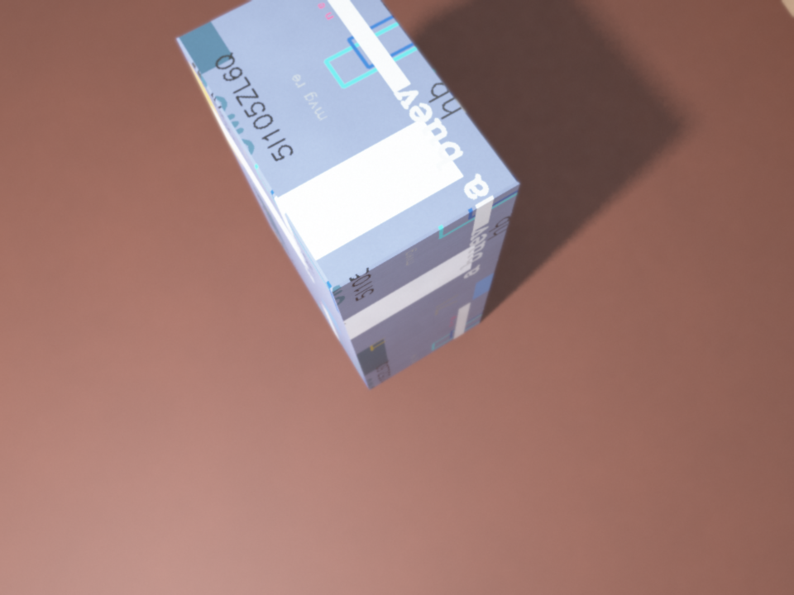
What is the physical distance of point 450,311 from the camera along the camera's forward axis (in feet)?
0.970

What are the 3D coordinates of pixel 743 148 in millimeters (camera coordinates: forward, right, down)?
(378, 192, -82)

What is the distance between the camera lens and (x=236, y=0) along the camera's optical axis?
422 mm

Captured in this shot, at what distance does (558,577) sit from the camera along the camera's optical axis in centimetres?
31.3

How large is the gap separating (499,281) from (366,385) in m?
0.088

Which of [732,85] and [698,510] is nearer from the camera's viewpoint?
[698,510]

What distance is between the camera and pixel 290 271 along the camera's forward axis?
1.195ft

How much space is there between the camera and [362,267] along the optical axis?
0.199m

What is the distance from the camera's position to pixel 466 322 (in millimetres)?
331

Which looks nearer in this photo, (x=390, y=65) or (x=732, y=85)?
(x=390, y=65)

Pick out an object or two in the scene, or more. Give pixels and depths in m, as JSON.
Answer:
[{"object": "box", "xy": [360, 170], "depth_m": 0.209}]

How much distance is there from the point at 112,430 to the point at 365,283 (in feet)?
0.657

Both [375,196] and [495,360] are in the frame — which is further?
[495,360]

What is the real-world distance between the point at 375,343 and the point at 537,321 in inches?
4.43

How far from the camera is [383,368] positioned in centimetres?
31.7

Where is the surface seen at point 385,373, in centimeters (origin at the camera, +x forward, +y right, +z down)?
(32.9, -0.6, 3.7)

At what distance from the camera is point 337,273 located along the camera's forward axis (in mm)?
199

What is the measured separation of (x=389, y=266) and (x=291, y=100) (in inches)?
2.48
